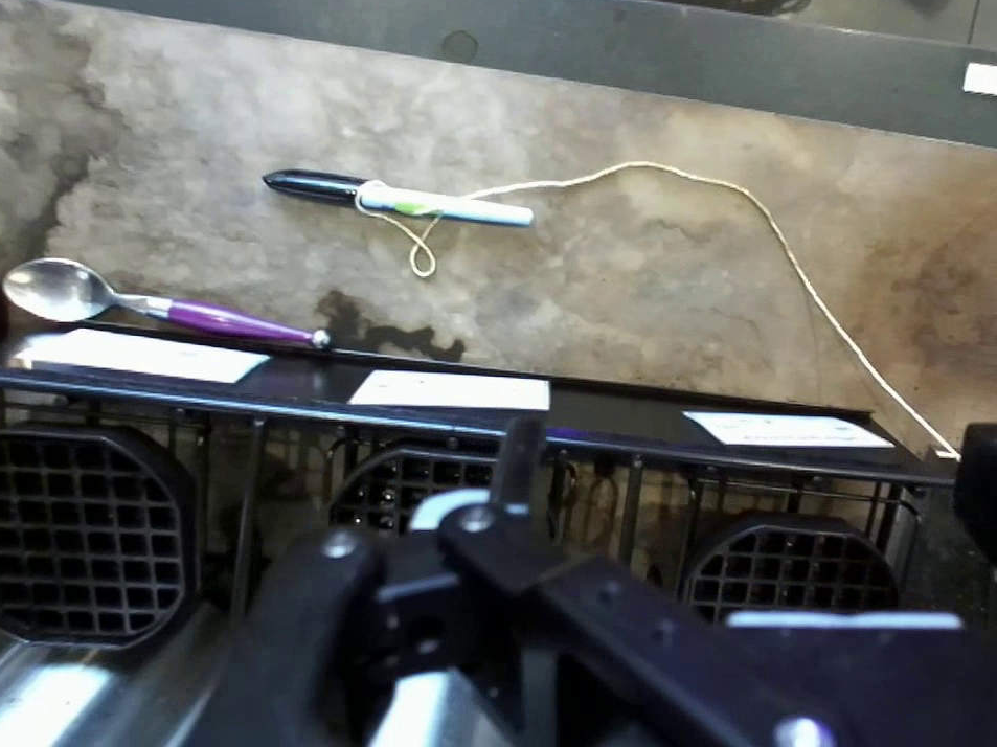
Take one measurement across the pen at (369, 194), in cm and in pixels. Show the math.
Physical size ≈ 13.5 cm
Edge pixels: (265, 176), (530, 223)
Size in pixels = sqrt((530 - 265)^2 + (223 - 176)^2) = 269 px
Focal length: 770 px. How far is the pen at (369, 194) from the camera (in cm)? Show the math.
Depth = focal length * physical size / size in pixels = 770 * 13.5 / 269 = 38.6 cm
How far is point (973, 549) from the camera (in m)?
0.462
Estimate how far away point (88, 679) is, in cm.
39.8
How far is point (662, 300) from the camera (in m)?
0.432
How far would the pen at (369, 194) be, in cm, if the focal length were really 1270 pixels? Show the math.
Depth = focal length * physical size / size in pixels = 1270 * 13.5 / 269 = 63.7 cm
